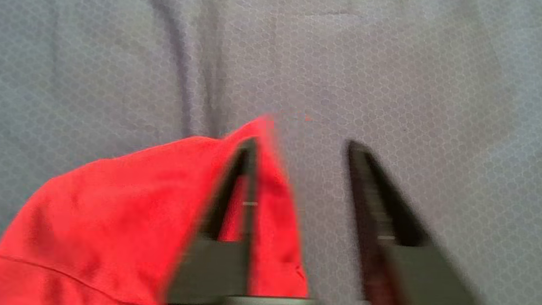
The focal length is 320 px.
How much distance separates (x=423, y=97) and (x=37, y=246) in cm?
27.1

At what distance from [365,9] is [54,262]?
29.9 cm

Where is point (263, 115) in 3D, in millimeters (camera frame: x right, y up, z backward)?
(-5, 26, -229)

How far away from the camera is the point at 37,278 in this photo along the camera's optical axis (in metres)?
0.158

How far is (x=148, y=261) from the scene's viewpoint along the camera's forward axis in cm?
16.6

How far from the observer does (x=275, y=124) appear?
227mm

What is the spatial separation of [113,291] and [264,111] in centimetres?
14.5

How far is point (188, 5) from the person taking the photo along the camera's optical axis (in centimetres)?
27.5

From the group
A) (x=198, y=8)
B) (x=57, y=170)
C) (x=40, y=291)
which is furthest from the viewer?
(x=198, y=8)

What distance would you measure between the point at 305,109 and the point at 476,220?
0.136m

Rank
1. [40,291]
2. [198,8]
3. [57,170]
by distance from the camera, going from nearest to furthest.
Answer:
[40,291], [57,170], [198,8]

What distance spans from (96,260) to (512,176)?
0.879ft

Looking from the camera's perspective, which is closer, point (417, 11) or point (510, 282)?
point (510, 282)

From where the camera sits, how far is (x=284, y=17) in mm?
276

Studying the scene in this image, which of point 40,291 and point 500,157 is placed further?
point 500,157

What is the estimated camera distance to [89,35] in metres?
0.255

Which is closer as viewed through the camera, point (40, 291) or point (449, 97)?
point (40, 291)

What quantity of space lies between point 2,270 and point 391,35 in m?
0.312

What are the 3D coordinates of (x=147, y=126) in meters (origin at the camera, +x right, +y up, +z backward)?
(-0.087, 0.018, -0.224)

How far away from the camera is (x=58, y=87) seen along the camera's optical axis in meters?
0.234

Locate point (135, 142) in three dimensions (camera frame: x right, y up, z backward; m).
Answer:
(-0.094, 0.007, -0.219)

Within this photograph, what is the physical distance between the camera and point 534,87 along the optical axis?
0.828 feet

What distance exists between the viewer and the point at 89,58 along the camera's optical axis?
0.808 feet
